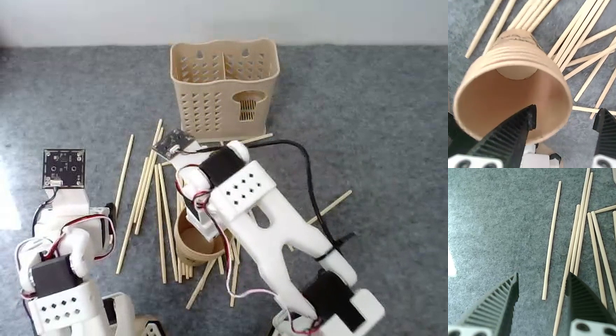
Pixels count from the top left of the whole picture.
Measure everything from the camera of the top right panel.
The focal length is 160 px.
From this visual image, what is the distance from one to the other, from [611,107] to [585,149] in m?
0.091

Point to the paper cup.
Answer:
(511,88)

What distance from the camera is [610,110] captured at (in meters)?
0.225

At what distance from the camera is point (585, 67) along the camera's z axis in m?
0.193

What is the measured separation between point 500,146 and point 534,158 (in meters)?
0.180

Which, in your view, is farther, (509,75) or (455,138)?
(455,138)

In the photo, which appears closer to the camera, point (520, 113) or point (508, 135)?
point (508, 135)

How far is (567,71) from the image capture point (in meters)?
0.204

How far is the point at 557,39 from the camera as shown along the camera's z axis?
0.618ft

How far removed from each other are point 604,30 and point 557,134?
0.555 ft

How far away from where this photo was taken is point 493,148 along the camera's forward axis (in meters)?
0.087

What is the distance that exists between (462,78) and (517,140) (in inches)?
6.24

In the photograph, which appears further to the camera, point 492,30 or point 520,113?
point 492,30

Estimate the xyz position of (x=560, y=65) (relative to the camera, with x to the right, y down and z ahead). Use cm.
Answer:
(3.5, -2.3, 19.2)

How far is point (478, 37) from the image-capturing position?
0.191 m

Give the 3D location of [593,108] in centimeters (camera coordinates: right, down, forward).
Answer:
(8.9, 3.5, 22.0)

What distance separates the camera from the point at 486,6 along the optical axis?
0.590 ft

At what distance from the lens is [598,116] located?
0.111 metres
